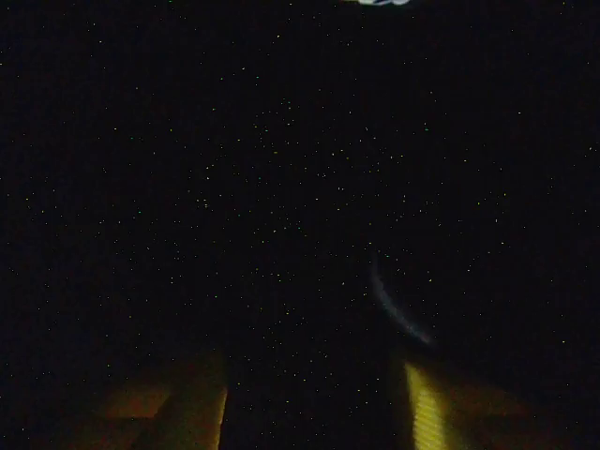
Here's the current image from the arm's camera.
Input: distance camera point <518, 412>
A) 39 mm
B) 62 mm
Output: B
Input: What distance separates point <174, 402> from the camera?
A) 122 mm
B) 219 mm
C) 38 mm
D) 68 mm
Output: D
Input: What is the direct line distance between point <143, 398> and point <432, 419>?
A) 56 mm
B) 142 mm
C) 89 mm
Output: A
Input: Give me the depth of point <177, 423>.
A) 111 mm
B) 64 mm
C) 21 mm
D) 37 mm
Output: B
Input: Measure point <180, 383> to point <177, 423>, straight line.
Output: 10 mm.
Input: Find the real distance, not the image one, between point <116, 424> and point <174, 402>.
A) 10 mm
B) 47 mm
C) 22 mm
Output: A
